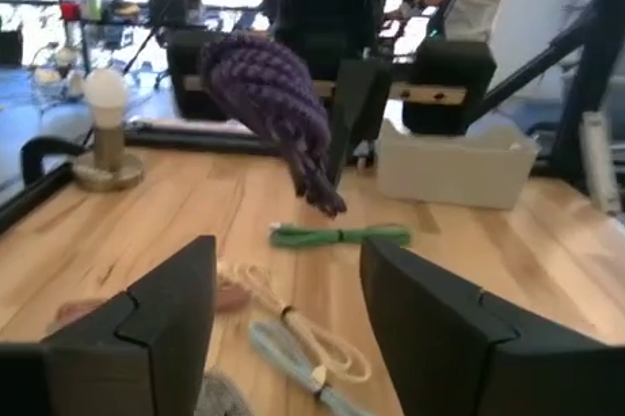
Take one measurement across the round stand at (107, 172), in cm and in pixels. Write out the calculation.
Actual size ≈ 9.2 cm
Edge pixels: (73, 172), (143, 172)
Size in the image = 143 − 73 = 70 px
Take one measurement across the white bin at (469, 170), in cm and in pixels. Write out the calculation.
Actual size ≈ 18.4 cm
Edge pixels: (378, 156), (529, 169)
Size in the image = √((529 − 378)² + (169 − 156)²) = 152 px
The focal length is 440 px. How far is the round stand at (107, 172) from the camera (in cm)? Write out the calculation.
Distance = focal length × actual size ÷ size in the image = 440 × 9.2 ÷ 70 = 57.8 cm
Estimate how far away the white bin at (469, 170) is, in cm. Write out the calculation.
Distance = focal length × actual size ÷ size in the image = 440 × 18.4 ÷ 152 = 53.3 cm
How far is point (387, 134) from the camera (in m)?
0.64
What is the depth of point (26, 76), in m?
4.26
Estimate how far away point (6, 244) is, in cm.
46.4
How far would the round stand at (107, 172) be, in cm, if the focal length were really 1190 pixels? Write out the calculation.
Distance = focal length × actual size ÷ size in the image = 1190 × 9.2 ÷ 70 = 156.4 cm
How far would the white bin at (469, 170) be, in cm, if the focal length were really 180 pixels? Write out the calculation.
Distance = focal length × actual size ÷ size in the image = 180 × 18.4 ÷ 152 = 21.8 cm
